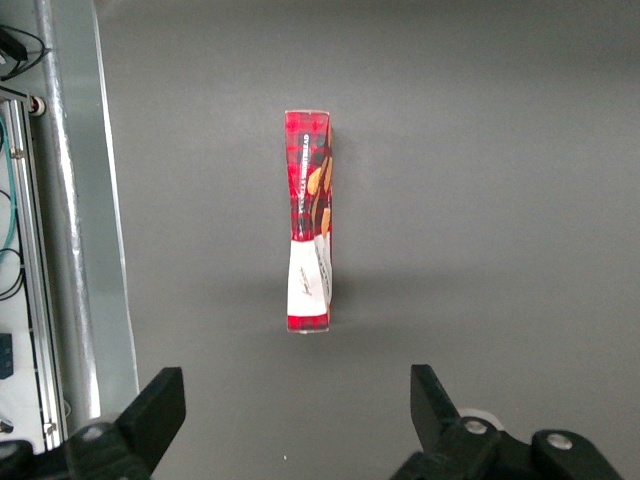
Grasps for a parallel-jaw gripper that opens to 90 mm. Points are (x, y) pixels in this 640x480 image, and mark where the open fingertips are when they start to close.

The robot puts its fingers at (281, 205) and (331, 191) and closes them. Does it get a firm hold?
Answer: Yes

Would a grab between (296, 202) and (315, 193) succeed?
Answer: No

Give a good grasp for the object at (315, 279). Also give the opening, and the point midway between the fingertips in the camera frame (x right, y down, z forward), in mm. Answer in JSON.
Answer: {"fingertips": [[282, 224], [327, 224]], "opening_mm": 46, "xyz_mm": [-18, -21, 393]}

